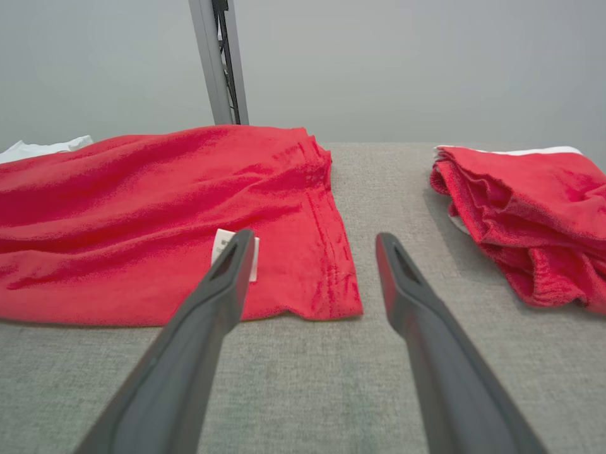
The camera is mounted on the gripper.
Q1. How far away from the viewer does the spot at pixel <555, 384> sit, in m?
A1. 0.137

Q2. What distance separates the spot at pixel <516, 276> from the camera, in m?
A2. 0.178

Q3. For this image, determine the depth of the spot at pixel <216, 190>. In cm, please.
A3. 23.6

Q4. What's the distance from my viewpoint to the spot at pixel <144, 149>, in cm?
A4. 27.0

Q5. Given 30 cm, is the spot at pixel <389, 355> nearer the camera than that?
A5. Yep

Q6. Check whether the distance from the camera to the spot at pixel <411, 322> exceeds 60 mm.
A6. Yep

